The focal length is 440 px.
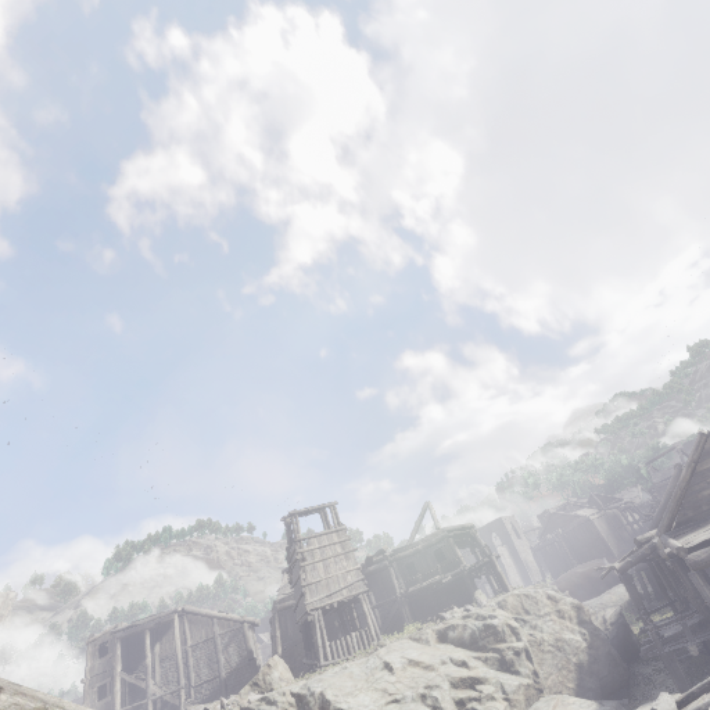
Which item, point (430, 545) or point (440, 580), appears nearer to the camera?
point (440, 580)

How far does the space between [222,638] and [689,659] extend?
116ft

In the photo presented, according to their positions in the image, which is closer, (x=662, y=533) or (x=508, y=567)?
(x=662, y=533)

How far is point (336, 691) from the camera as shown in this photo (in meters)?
16.7

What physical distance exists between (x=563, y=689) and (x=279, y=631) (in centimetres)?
2100

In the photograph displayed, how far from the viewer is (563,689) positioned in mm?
21026

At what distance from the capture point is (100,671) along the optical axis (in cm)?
3846

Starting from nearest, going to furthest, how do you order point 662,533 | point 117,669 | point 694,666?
point 662,533 < point 694,666 < point 117,669

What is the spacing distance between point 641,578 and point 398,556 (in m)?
19.8

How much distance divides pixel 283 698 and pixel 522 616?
1325 cm

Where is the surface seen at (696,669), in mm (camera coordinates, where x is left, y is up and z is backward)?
(-16299, -14848, -20693)

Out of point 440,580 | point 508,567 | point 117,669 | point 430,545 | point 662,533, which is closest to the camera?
point 662,533

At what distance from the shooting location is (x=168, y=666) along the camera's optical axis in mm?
40206

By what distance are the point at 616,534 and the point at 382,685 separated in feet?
187

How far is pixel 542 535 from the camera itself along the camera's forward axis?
6495cm

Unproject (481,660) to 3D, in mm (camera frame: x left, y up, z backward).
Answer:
(-5821, -13625, -20270)

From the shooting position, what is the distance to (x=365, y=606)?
1041 inches

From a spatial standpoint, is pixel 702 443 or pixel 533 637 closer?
pixel 702 443

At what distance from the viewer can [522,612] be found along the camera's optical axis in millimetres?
23942

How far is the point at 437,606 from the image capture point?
32725 mm

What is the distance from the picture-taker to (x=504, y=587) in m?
30.2

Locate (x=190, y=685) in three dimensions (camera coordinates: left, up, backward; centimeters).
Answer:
(1314, -2707, -3932)

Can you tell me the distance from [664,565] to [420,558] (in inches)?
678
